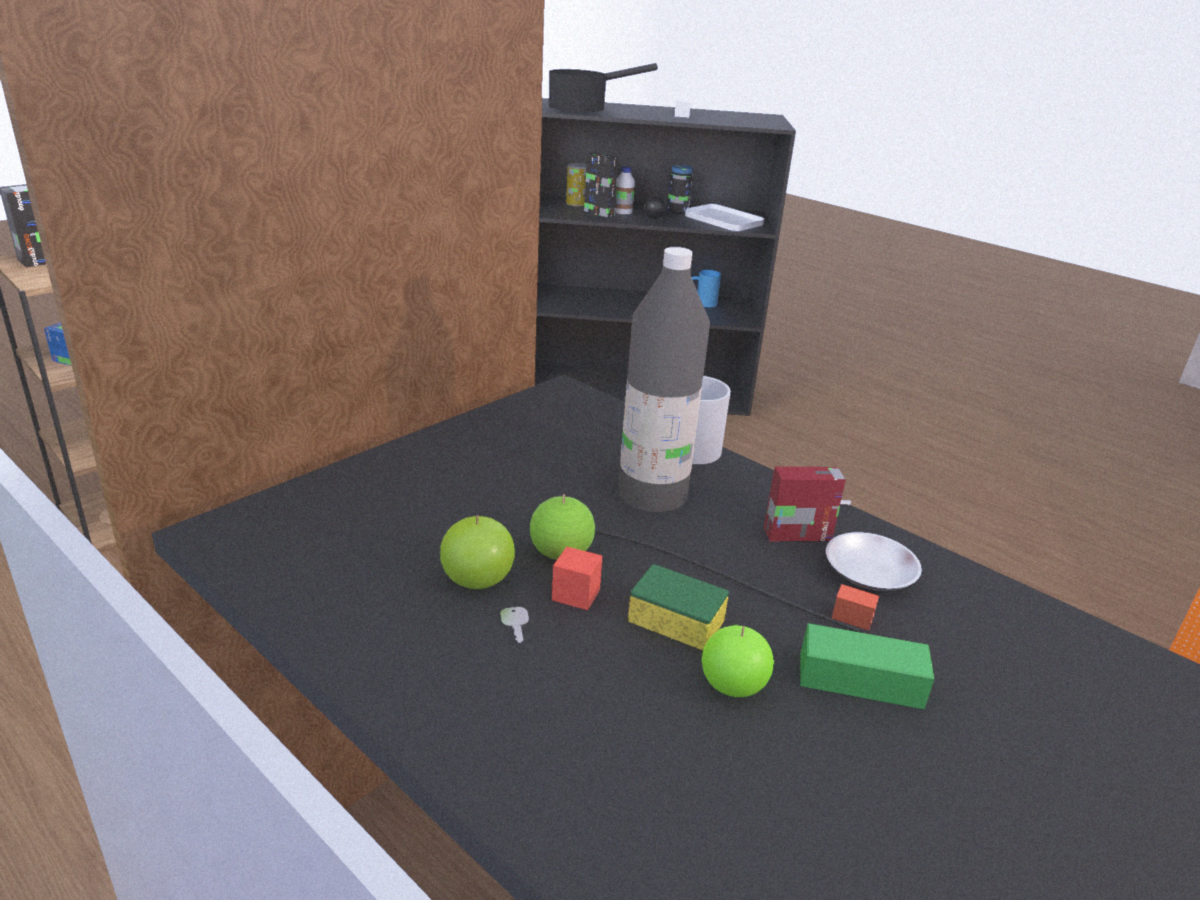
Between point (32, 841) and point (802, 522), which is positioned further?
point (32, 841)

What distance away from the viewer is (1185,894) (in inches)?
26.69

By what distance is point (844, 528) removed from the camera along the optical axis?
1.086 meters

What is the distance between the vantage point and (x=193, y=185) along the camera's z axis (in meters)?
0.964

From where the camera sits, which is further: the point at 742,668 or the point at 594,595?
the point at 594,595

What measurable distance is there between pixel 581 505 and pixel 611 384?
2.126 m

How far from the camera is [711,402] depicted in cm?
115.7

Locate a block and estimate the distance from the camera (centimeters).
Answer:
[855, 607], 91.8 centimeters

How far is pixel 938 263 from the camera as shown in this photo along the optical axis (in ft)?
15.178

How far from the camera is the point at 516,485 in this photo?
1.126 metres

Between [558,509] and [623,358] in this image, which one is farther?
[623,358]

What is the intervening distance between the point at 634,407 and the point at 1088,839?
599 millimetres

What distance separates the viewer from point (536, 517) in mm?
973

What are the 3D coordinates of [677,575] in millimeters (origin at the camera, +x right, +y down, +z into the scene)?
(79, 129, 919)

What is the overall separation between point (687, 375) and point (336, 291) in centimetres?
47.2

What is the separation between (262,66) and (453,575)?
0.587 metres

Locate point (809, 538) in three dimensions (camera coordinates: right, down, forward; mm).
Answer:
(246, 104, 1055)

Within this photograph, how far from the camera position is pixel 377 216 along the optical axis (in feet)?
3.772
